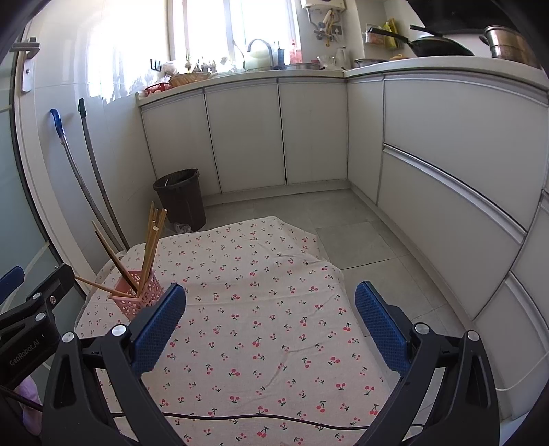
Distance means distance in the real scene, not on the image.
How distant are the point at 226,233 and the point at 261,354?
355 millimetres

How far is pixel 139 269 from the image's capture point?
47.7cm

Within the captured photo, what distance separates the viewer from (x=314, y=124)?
109.5 cm

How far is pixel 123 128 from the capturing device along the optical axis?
78.7cm

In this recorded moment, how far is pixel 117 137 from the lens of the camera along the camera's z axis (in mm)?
746

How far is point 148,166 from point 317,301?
118.1 centimetres

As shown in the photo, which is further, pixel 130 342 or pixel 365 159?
pixel 365 159

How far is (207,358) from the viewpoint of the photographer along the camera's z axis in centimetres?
28.3

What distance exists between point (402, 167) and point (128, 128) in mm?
1314

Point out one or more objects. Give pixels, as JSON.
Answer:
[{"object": "black cable", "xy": [239, 417]}]

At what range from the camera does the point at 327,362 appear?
262 millimetres

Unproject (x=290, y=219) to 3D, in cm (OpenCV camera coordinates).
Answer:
(10.5, -3.9, 112.4)

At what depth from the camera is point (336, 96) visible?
1.01 m

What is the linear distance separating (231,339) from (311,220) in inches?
33.85

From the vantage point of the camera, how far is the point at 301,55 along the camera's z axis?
49.56 inches

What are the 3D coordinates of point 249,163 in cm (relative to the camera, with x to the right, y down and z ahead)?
(-12.7, -36.9, 119.7)

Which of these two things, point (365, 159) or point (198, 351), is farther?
point (365, 159)

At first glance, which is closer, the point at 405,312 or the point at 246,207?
the point at 405,312
